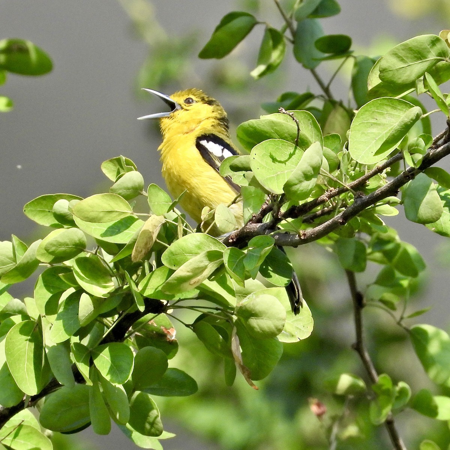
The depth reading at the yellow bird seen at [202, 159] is 43.1 centimetres.
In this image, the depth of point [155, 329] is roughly 27.2 centimetres.
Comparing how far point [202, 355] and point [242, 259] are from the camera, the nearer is point [242, 259].
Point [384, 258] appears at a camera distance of 32.8 centimetres.
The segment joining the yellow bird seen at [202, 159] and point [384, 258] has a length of 13.2 centimetres.
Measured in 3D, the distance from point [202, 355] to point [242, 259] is 23.8 centimetres.
